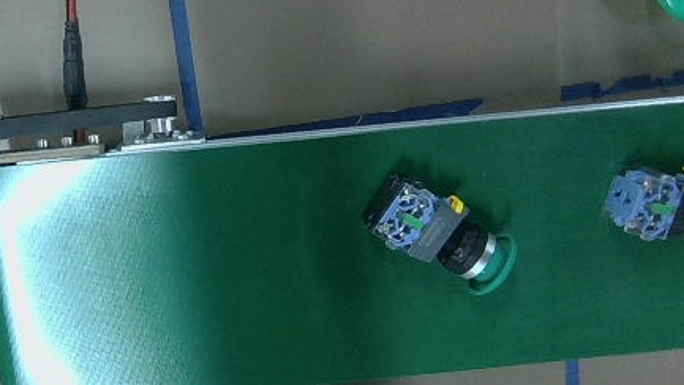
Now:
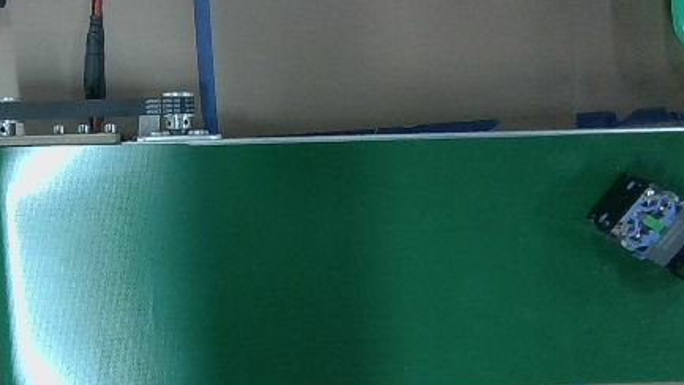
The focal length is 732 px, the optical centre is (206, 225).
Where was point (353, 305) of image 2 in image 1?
[345, 297]
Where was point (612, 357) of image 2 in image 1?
[603, 331]
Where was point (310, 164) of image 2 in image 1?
[295, 163]
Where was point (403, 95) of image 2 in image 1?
[386, 80]
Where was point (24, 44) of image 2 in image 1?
[1, 54]
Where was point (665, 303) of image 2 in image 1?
[654, 275]
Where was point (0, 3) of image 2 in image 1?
out of view
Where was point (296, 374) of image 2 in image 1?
[294, 368]
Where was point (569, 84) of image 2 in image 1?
[552, 57]
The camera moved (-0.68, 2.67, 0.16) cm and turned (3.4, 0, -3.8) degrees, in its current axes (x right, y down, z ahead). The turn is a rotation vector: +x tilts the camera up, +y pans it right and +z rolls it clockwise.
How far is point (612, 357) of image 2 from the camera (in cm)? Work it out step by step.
Same point in image 1: (603, 331)
Lens distortion: small
Without the rotation = (603, 331) rotated by (-3.4, 0, 3.8) degrees = (598, 402)
Shift in y = 402 − 357 = 45 px
Pixels from centre = 402 − 225 = 177 px
Depth = (focal length × move down − pixels from centre × move ahead) ÷ shift = (732 × 2.67 − 177 × 0.16) ÷ 45 = (1954.44 − 28.32) ÷ 45 = 1926.12 ÷ 45 = 42.8 cm
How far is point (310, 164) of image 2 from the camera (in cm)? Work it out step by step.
Same point in image 1: (295, 163)
Lens distortion: small
Without the rotation = (295, 163) rotated by (-3.4, 0, 3.8) degrees = (297, 213)
Shift in y = 213 − 164 = 49 px
Pixels from centre = 213 − 225 = -12 px
Depth = (focal length × move down − pixels from centre × move ahead) ÷ shift = (732 × 2.67 − (-12) × 0.16) ÷ 49 = (1954.44 − (-1.92)) ÷ 49 = 1956.36 ÷ 49 = 39.9 cm
